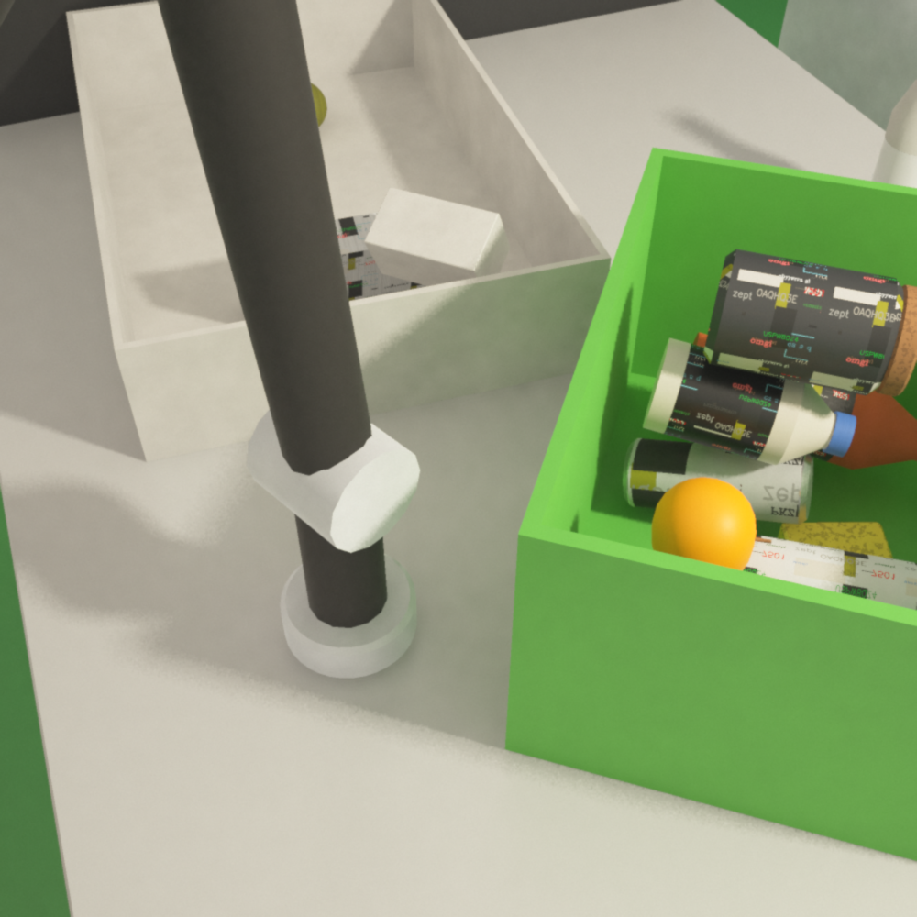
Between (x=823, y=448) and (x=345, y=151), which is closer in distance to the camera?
(x=823, y=448)

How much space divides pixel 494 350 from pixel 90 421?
35.1 cm

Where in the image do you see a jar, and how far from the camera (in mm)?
(813, 324), 704 mm

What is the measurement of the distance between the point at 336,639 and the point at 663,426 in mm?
271

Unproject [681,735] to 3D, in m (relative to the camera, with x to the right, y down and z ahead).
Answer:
(0.133, 0.165, 0.664)

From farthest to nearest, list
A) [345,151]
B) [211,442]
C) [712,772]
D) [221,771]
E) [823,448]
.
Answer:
[345,151] > [211,442] > [823,448] > [221,771] > [712,772]

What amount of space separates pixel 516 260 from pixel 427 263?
0.206 meters

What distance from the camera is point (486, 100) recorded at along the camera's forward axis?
113.0 cm

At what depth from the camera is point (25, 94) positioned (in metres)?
1.281

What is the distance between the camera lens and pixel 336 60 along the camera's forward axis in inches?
53.41

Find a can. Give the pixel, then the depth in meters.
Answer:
(750, 476), 0.806 meters

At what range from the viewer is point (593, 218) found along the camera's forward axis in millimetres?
1166

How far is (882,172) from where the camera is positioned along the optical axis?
1069 millimetres

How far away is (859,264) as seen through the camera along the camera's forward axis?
85.1cm

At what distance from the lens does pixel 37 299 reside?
42.12 inches

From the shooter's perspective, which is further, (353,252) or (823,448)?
(353,252)

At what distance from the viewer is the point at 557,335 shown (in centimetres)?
95.8

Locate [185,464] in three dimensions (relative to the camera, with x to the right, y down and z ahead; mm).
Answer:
(-225, 5, 918)

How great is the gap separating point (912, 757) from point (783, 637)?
11.6 centimetres
